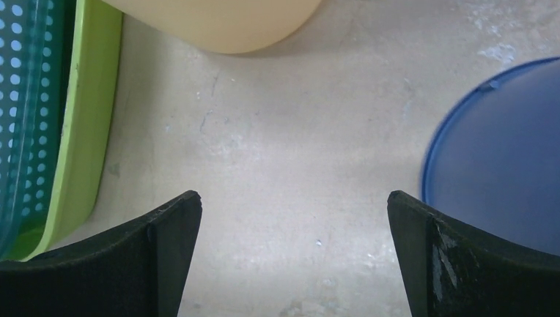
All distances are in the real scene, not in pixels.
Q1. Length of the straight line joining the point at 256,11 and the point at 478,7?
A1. 21.5 cm

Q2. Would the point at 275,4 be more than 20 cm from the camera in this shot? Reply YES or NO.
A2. YES

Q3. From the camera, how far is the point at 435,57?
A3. 30.3 cm

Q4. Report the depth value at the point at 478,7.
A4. 29.3 cm

